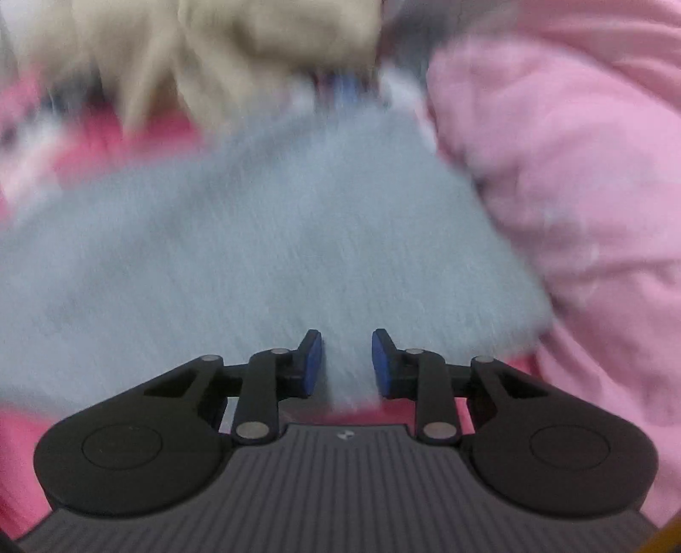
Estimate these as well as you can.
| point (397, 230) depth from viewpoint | 0.208 m |
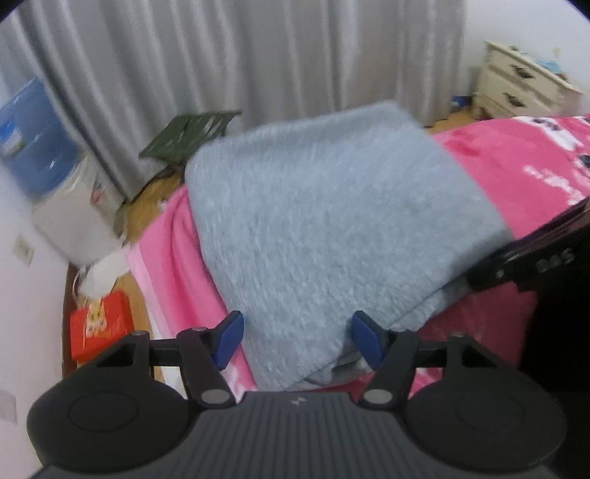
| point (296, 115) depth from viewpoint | 1.151 m |
